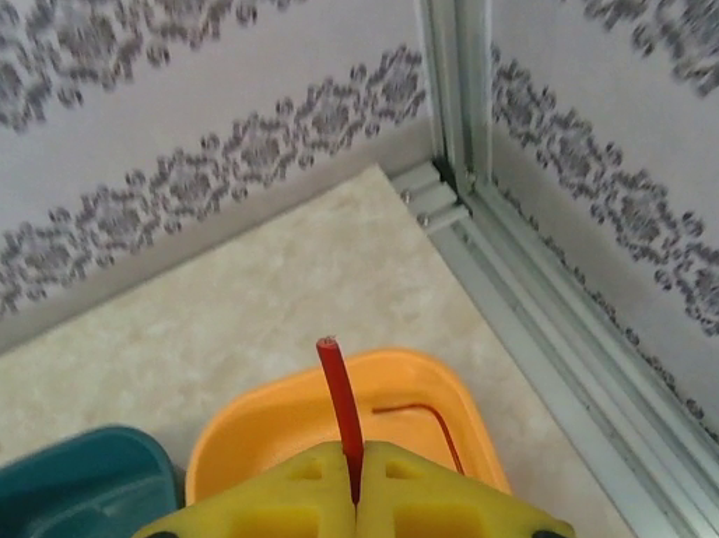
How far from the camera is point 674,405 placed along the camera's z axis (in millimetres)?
363

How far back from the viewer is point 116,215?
1.330 ft

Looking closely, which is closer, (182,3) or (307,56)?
(182,3)

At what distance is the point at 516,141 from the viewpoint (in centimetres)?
41.7

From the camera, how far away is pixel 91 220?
39.9 cm

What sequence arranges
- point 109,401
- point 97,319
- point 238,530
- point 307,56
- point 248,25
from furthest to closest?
point 97,319 > point 109,401 > point 307,56 > point 248,25 > point 238,530

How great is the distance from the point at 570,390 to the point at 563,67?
21.0 centimetres

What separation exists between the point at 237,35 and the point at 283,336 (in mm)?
210

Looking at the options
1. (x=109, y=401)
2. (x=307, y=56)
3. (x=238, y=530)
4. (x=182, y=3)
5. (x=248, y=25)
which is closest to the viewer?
(x=238, y=530)

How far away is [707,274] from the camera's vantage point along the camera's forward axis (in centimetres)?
28.9

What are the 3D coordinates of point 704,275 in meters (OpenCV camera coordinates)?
(0.181, 0.004, 0.291)

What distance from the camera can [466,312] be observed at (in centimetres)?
39.1

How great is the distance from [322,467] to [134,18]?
0.313 metres

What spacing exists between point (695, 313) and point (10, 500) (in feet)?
1.402

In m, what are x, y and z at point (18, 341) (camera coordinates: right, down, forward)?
(-0.286, 0.061, 0.453)

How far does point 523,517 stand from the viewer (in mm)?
67

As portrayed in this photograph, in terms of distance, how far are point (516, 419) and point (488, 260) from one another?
0.138 m

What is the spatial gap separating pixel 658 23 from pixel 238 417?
29.0cm

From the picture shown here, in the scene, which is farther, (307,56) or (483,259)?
(483,259)

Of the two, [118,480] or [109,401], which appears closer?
[118,480]

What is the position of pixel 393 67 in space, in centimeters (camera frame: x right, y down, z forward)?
(2.6, -15.2, 41.3)

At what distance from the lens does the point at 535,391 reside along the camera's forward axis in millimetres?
356

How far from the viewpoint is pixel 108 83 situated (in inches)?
13.09
